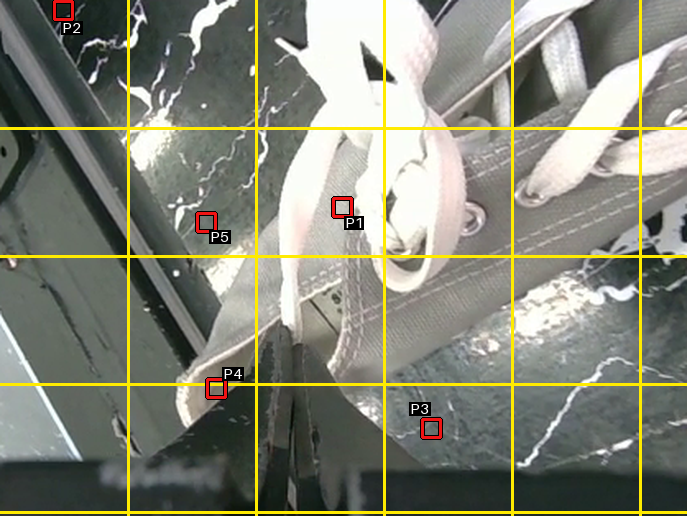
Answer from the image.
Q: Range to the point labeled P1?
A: About 6.2 inches.
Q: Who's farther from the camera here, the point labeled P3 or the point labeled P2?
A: I think the point labeled P2.
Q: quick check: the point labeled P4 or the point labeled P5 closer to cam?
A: Closer: the point labeled P4
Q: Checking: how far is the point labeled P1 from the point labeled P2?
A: The distance is about 8.6 inches.
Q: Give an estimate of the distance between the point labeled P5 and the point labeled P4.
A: roughly 3.9 inches
